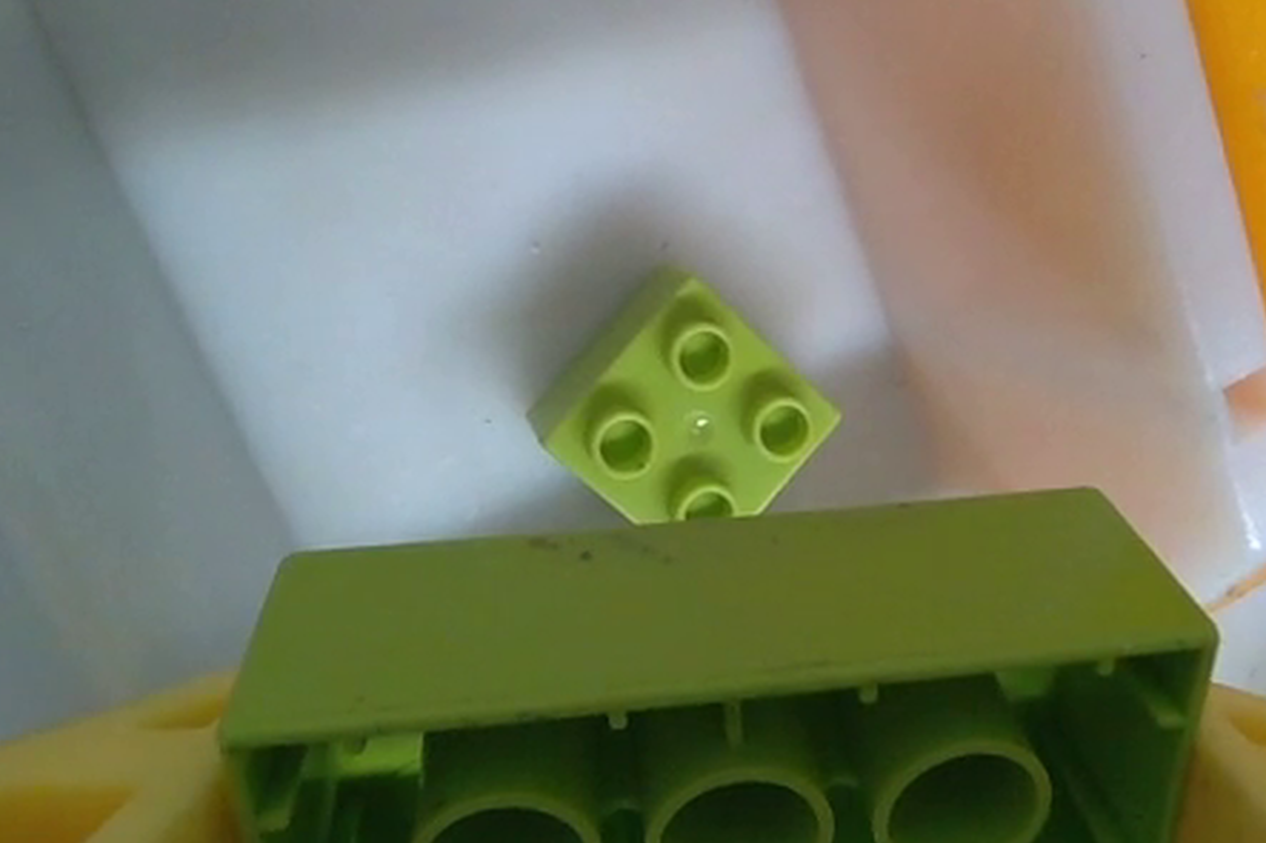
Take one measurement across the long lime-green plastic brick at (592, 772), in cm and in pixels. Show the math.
Physical size ≈ 6.3 cm
Edge pixels: (240, 801), (1194, 723)
Size in pixels = √((1194 - 240)² + (801 - 723)²) = 957 px
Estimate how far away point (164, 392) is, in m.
0.153
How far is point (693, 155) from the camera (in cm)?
17.4
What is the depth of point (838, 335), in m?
0.186
